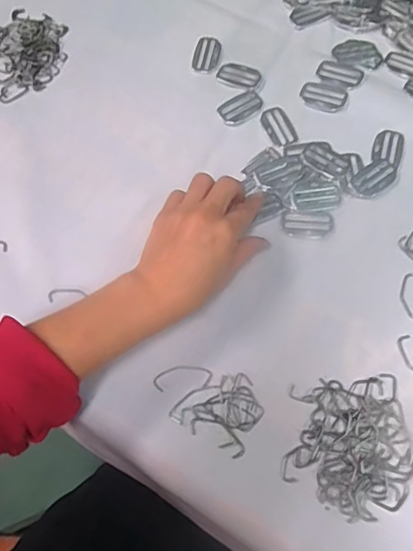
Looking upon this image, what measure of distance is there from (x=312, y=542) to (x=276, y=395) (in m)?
0.104

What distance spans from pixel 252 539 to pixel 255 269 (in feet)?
0.679

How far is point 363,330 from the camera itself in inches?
15.79

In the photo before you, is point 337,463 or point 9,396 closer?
point 9,396

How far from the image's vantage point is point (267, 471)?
36.7 centimetres

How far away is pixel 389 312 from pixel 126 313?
0.714ft

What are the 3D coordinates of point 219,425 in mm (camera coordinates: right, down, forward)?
(10, 116, 378)

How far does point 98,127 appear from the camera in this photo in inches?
18.94

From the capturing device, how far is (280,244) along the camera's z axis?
43.0cm

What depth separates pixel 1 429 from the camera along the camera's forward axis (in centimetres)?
31.7

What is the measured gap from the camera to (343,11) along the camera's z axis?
51.8cm

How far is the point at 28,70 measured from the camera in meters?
0.515

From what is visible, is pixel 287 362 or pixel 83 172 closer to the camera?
pixel 287 362

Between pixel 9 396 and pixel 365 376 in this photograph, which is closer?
pixel 9 396

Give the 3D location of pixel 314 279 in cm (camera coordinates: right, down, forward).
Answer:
(9.3, 0.4, 41.7)

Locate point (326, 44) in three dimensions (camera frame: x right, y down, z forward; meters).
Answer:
(0.127, -0.243, 0.507)

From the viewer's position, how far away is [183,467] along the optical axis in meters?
0.368

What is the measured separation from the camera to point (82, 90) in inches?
19.74

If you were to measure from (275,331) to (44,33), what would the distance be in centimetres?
40.8

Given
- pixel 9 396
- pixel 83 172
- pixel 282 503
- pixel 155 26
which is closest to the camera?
pixel 9 396

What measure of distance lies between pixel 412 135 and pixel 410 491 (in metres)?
0.315

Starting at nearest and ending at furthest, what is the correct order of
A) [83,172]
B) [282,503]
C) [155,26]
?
[282,503] < [83,172] < [155,26]

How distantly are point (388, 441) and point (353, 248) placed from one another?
16.0cm
